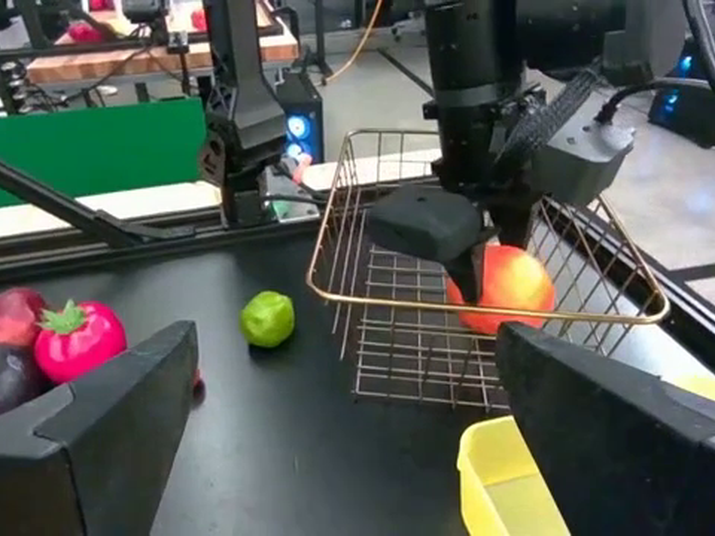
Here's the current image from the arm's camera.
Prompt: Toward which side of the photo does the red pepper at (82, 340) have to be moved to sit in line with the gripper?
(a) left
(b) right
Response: (b)

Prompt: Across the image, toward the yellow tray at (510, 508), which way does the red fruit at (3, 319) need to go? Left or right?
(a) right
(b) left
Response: (a)

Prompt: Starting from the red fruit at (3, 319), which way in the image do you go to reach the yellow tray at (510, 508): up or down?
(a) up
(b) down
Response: (b)

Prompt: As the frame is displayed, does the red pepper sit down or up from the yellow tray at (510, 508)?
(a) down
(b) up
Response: (b)

